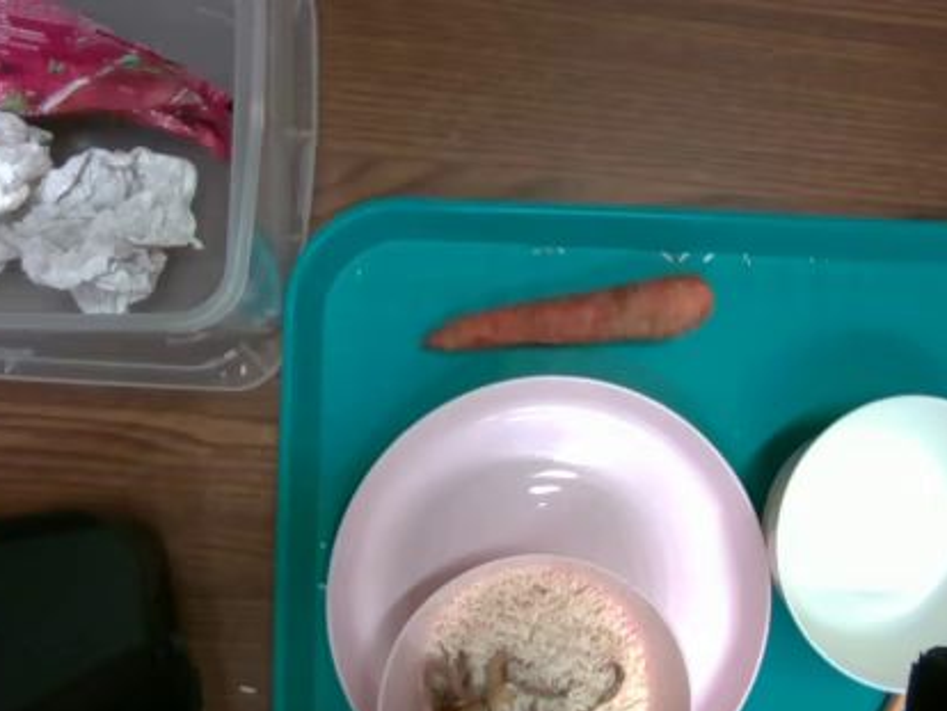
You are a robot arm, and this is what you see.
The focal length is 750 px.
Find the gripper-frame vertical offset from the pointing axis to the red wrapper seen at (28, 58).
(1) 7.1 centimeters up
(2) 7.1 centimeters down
(1) 7.1 centimeters up
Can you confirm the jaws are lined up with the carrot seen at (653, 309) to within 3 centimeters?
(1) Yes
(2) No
(2) No
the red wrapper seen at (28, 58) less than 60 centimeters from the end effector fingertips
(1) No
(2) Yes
(2) Yes
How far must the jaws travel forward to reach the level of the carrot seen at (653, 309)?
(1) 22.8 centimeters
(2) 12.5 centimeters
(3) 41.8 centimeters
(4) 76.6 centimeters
(1) 22.8 centimeters
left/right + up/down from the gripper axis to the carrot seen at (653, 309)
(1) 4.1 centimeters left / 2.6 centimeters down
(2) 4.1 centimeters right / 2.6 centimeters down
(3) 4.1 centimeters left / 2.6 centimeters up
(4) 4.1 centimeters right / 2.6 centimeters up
(2) 4.1 centimeters right / 2.6 centimeters down
